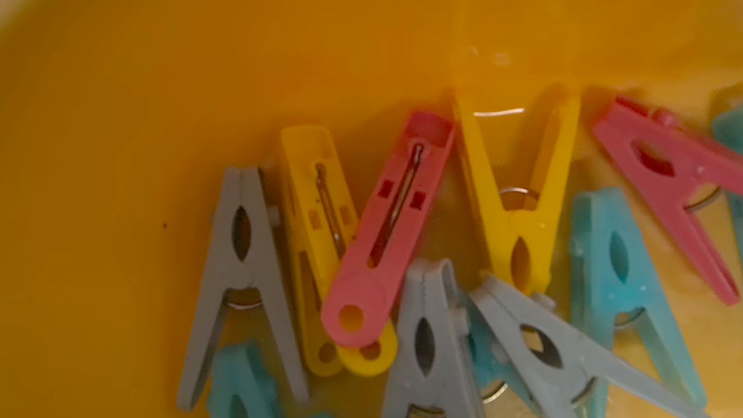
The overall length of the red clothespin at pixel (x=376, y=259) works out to 55 millimeters.
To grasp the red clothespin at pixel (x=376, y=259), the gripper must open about 13 millimeters.
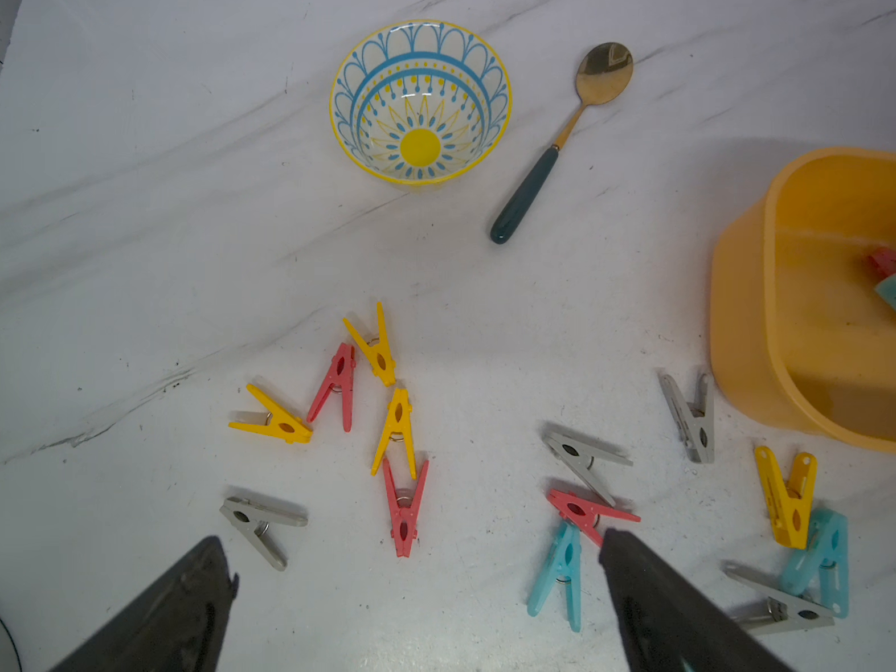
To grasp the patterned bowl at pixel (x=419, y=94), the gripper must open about 120 millimeters.
